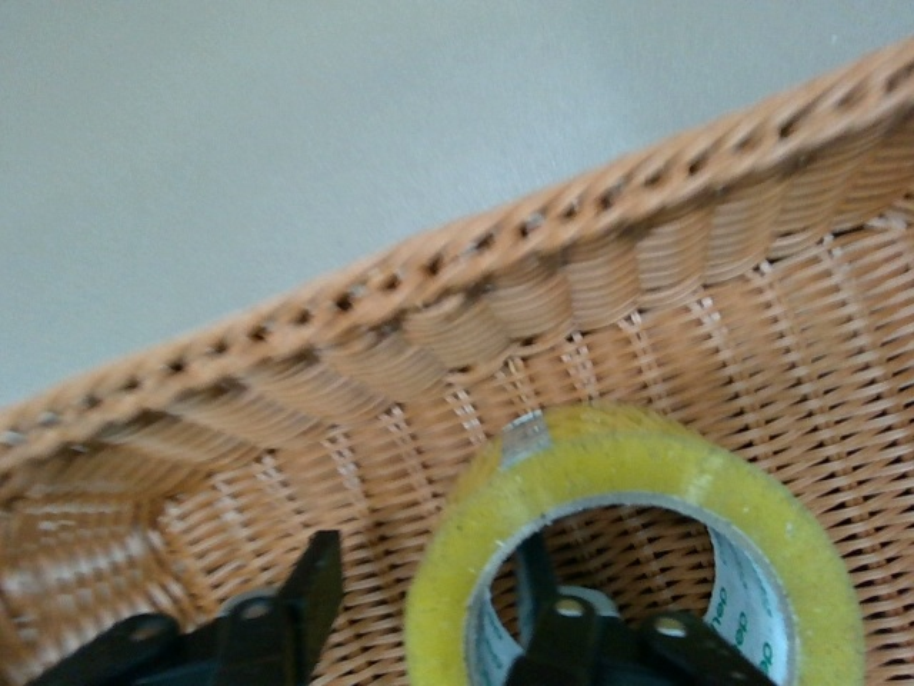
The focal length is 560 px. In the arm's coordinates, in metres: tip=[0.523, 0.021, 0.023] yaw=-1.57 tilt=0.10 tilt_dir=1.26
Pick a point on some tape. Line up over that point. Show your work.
Tape: pixel (786, 606)
Spot straight below the gripper: (426, 558)
Error right in the picture ≈ 0.092 m
Error up in the picture ≈ 0.000 m
Picture right, in the arm's axes = (cos(yaw), sin(yaw)) = (cos(-1.57), sin(-1.57)) = (0.001, -1.000)
Picture up, in the arm's axes = (-sin(yaw), cos(yaw)) = (1.000, 0.001)
Move = error right × picture right + error up × picture up = 0.092 × (0.001, -1.000) + 0.000 × (1.000, 0.001) = (0.000, -0.092) m
New position = tip + move = (0.523, 0.021) + (0.000, -0.092) = (0.523, -0.071) m
Distance to move = √(0.000² + (-0.092)²) = 0.092 m
Lined up to begin with (within 0.02 m)? 0.092 ≥ 0.02, so no
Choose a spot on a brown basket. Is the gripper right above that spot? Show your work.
Brown basket: pixel (716, 279)
Spot straight below the gripper: (426, 558)
Error right in the picture ≈ 0.090 m
Error up in the picture ≈ 0.081 m
Picture right, in the arm's axes = (cos(yaw), sin(yaw)) = (cos(-1.57), sin(-1.57)) = (0.001, -1.000)
Picture up, in the arm's axes = (-sin(yaw), cos(yaw)) = (1.000, 0.001)
Move = error right × picture right + error up × picture up = 0.090 × (0.001, -1.000) + 0.081 × (1.000, 0.001) = (0.081, -0.090) m
New position = tip + move = (0.523, 0.021) + (0.081, -0.090) = (0.604, -0.069) m
Distance to move = √(0.081² + (-0.090)²) = 0.121 m
Lined up (within 0.02 m)? 0.121 ≥ 0.02, so no
